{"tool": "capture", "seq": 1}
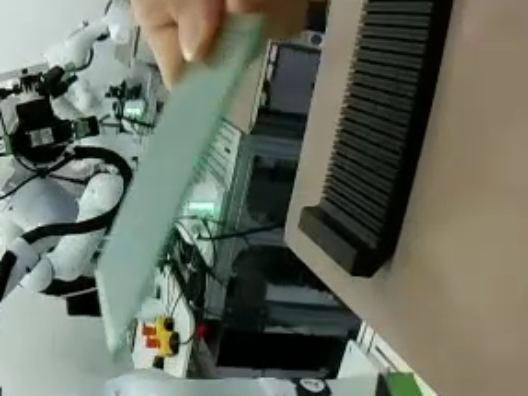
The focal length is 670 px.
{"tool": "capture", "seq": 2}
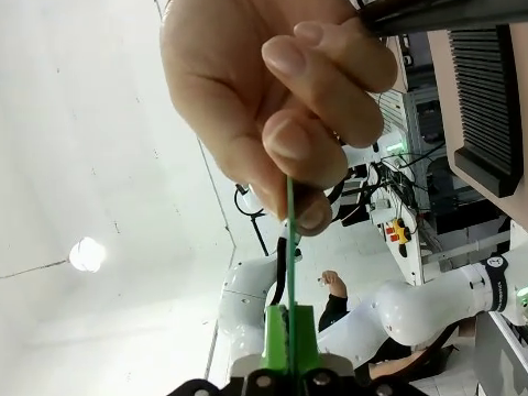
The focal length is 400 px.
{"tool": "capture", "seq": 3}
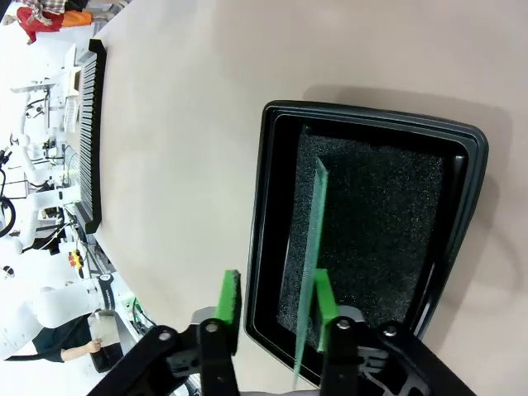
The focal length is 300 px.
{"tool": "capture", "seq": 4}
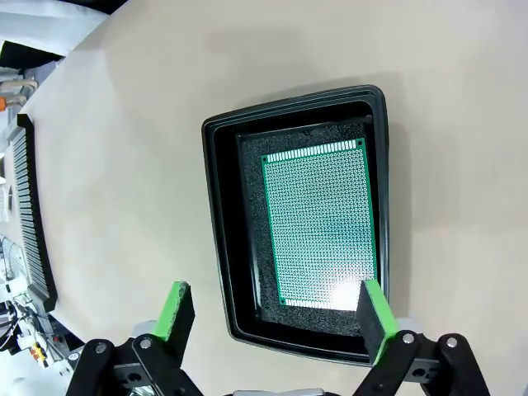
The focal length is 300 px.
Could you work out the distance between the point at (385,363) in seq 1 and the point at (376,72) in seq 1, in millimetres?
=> 466 millimetres
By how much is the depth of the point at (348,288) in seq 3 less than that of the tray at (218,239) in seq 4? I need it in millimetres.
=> 51 millimetres
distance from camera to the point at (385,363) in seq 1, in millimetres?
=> 1012 millimetres
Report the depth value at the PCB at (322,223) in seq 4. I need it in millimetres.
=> 210 millimetres
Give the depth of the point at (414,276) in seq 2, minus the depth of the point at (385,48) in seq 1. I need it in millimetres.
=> 1309 millimetres
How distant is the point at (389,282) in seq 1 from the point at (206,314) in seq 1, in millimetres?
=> 1350 millimetres
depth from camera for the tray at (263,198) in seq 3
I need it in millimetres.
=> 207 millimetres
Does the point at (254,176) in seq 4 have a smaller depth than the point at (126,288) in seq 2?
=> yes
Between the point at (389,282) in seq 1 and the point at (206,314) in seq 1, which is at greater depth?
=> the point at (206,314) in seq 1
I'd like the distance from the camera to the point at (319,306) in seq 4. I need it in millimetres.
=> 220 millimetres
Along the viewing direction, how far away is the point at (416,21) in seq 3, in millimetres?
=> 138 millimetres
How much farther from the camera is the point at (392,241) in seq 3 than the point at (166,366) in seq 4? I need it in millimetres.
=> 80 millimetres
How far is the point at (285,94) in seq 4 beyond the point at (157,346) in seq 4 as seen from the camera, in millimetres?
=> 132 millimetres
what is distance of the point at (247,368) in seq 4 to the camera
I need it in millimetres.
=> 288 millimetres
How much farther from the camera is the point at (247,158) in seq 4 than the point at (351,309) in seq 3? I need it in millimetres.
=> 117 millimetres
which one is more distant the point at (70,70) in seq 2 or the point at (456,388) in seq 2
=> the point at (70,70) in seq 2
